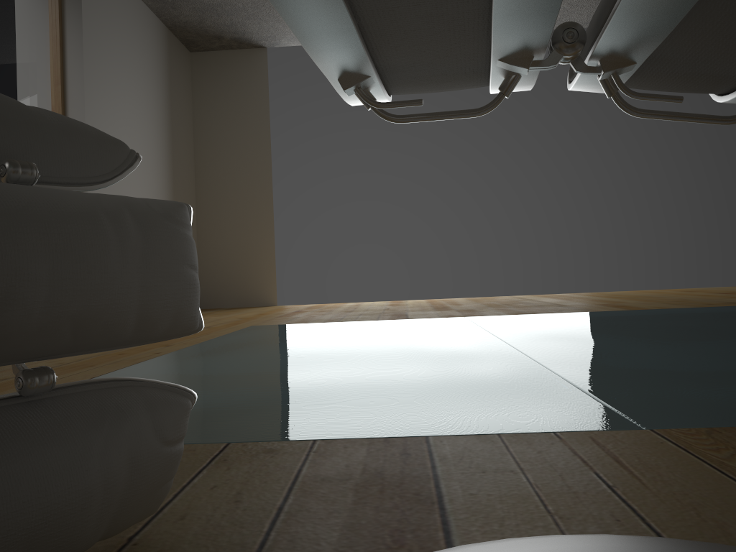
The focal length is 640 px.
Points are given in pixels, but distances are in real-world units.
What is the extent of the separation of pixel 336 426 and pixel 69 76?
376 cm

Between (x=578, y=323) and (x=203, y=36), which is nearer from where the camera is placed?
(x=578, y=323)

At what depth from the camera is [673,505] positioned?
1.93 feet

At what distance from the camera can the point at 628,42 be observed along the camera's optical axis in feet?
1.12

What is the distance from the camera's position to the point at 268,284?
598 cm

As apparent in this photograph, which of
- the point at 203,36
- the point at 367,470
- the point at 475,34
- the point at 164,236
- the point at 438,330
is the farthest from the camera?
the point at 203,36

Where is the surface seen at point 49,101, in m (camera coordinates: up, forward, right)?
(0.93, 3.82, -1.91)

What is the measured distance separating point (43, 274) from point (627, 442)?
70 centimetres

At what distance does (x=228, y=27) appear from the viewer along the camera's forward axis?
5.54m

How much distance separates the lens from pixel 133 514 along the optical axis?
520 mm

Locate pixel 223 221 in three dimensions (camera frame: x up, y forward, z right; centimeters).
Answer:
(34, 601, -136)

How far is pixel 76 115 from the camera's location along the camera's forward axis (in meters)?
3.95

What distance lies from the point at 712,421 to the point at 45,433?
0.84 meters

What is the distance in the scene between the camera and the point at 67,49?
3.96 metres

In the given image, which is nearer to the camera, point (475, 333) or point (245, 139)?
point (475, 333)

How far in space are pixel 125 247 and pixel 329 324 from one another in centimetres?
272

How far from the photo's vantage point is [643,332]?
212 cm

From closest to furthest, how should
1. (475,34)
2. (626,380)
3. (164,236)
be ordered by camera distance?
(475,34)
(164,236)
(626,380)

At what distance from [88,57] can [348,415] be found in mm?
3775

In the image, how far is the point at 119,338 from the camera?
50 cm

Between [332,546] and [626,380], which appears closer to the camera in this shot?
[332,546]

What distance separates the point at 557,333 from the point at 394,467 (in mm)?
1588

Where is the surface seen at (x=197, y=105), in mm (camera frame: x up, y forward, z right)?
(1443, 6063, -1625)
